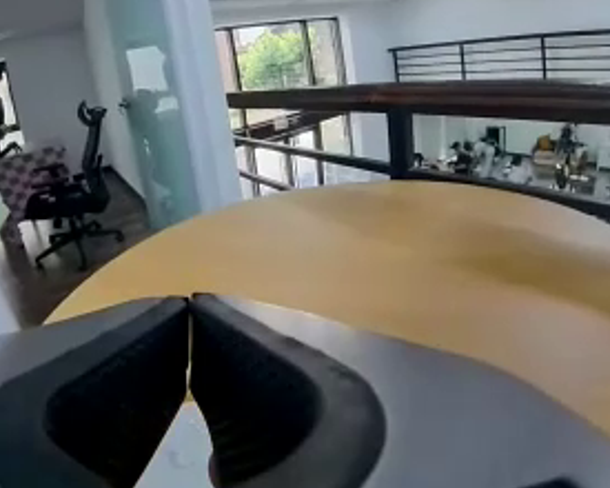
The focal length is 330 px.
Input: Estimate the distance that separates the point at [466, 7] and the point at [87, 116].
A) 6.9 meters
B) 3.8 meters
Output: A
Input: Depth reading at the point at [413, 9]?
A) 6.1 meters
B) 28.3 meters
C) 10.2 meters
D) 17.0 meters
Output: A
Input: What is the Euclidean distance between the point at [194, 3] and the point at [382, 1]?
A) 15.7 meters
B) 33.7 meters
C) 3.4 meters
D) 7.3 meters
Output: D
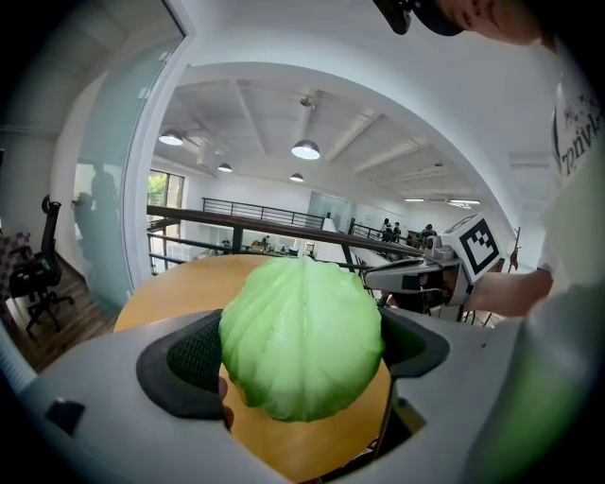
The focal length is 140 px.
Input: Estimate the distance that separates the point at [215, 131] and the point at [285, 163].
A) 6.4 meters
B) 3.4 meters
Output: B
Input: Depth reading at the point at [242, 167]?
A) 11.5 meters
B) 20.9 meters
C) 6.3 meters
D) 38.1 meters
Output: C
Input: What is the Euclidean distance between the point at [371, 177] and the point at [282, 179]?
A) 1.0 meters
B) 9.6 meters
C) 2.1 meters
D) 4.5 meters
Output: D
